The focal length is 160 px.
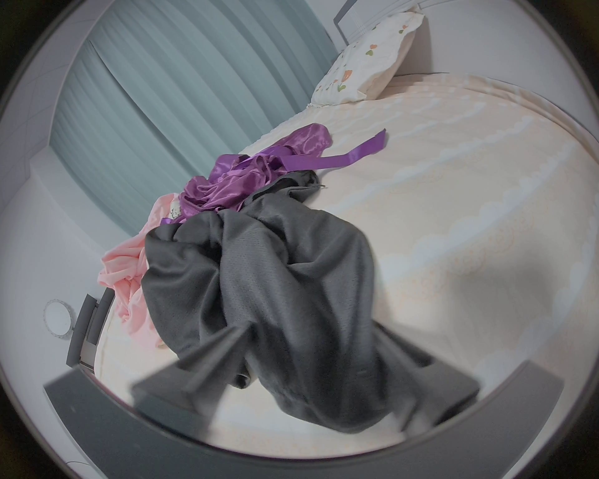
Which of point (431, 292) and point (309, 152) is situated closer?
point (431, 292)

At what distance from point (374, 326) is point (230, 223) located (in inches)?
4.98

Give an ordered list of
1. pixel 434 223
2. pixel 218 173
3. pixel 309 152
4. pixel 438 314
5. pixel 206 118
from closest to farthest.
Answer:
pixel 438 314 < pixel 434 223 < pixel 309 152 < pixel 218 173 < pixel 206 118

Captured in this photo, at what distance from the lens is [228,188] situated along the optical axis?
0.19 meters

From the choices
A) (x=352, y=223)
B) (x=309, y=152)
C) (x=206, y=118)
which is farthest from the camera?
(x=206, y=118)

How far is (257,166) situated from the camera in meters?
0.21

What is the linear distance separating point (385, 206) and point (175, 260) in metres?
0.19

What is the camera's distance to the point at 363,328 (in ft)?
0.25

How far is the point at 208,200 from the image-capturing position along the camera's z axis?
0.678 feet

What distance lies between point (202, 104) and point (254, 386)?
5.307ft

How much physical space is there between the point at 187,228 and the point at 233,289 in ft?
0.32

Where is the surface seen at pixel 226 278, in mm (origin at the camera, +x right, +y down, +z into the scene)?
(-52, 28, 107)

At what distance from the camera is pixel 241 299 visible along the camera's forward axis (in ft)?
0.31

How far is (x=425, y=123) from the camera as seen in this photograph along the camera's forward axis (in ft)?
0.52

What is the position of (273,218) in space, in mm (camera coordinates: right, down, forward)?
(-22, -18, 137)

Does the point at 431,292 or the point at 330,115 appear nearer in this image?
the point at 431,292

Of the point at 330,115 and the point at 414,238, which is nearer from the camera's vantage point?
the point at 414,238

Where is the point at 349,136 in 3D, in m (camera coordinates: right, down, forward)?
(0.084, -0.172, 0.234)

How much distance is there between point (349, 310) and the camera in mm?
80

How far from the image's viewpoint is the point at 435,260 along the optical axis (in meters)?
0.08

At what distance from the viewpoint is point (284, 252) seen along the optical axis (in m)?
0.11

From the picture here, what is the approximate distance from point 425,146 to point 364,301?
17.9 centimetres

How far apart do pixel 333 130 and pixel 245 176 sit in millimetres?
219
